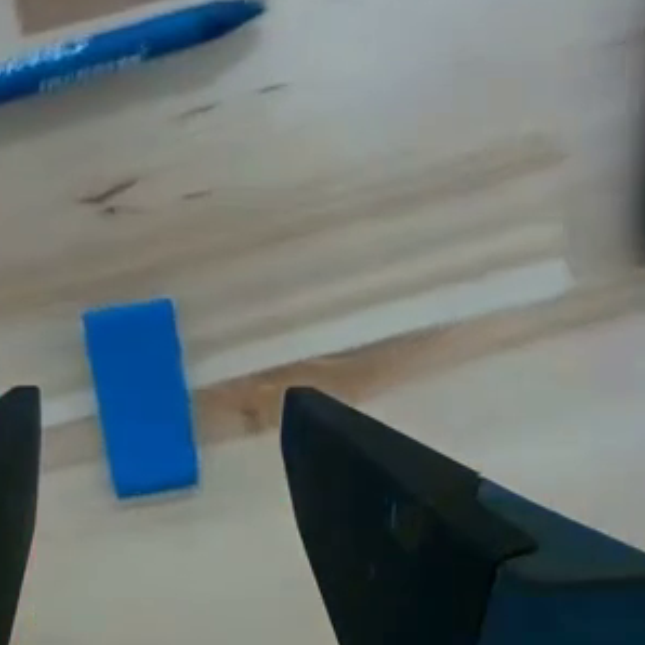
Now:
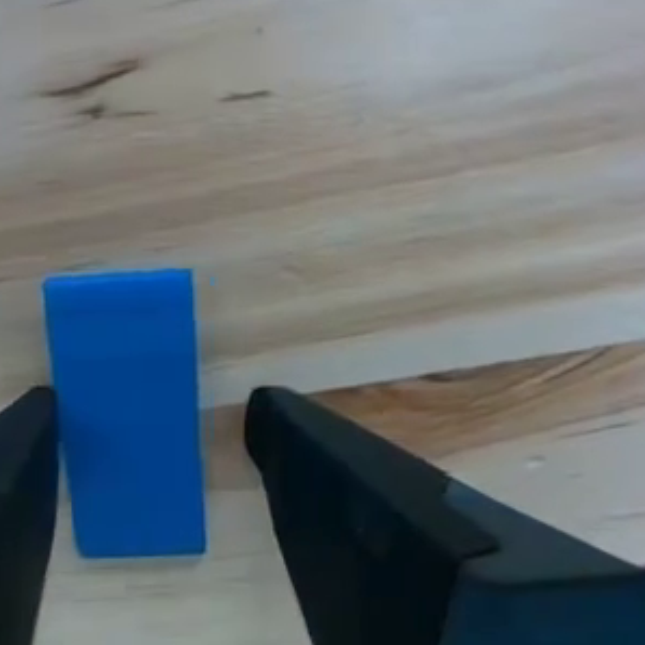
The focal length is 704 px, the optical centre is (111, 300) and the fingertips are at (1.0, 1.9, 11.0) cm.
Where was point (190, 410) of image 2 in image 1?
[181, 391]
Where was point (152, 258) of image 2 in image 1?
[148, 295]
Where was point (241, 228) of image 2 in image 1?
[201, 272]
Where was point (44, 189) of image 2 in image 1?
[80, 258]
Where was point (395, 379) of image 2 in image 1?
[308, 359]
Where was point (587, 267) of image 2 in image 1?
[419, 278]
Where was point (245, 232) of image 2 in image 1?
[204, 275]
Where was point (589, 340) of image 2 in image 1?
[427, 323]
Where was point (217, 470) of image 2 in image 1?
[202, 431]
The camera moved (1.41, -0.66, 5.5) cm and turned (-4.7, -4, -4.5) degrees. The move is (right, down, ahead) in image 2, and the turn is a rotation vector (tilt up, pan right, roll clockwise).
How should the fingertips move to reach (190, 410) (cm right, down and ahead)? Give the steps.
In image 1: (181, 391)
Lens distortion: small
With the camera's turn undone = (181, 391) rotated by (4.7, 4, 4.5) degrees = (225, 341)
Disparity in y = 341 - 410 = -69 px
Pixels from centre = 341 - 300 = 41 px
Depth = (focal length * move down - pixels from centre * move ahead) / disparity = (704 * (-0.66) - 41 * 5.5) / (-69) = (-464.64 - 225.5) / (-69) = -690.14 / (-69) = 10.0 cm
Right of the camera = (x - centre x) * depth / focal length = (190 - 111) * 10.0 / 704 = 1.1 cm
Down from the camera = (y - centre y) * depth / focal length = (410 - 300) * 10.0 / 704 = 1.6 cm
From the fingertips = (right, down, depth) - fingertips = (1.1, 1.6, 10.0) - (1.0, 1.9, 11.0) = (0.1, -0.3, -1.0) cm
Between the fingers? yes
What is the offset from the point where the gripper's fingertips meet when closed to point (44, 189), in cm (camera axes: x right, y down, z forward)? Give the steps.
In image 1: (80, 258)
Lens distortion: small
With the camera's turn undone = (80, 258) rotated by (4.7, 4, 4.5) degrees = (135, 199)
Disparity in x = 135 - 44 = 91 px
Pixels from centre = 135 - 111 = 24 px
Depth = (focal length * move right - pixels from centre * move ahead) / disparity = (704 * 1.41 - 24 * 5.5) / 91 = (992.64 - 132) / 91 = 860.64 / 91 = 9.5 cm
Right of the camera = (x - centre x) * depth / focal length = (44 - 111) * 9.5 / 704 = -0.9 cm
Down from the camera = (y - centre y) * depth / focal length = (189 - 300) * 9.5 / 704 = -1.5 cm
From the fingertips = (right, down, depth) - fingertips = (-0.9, -1.5, 9.5) - (1.0, 1.9, 11.0) = (-1.9, -3.4, -1.5) cm
Between the fingers? no
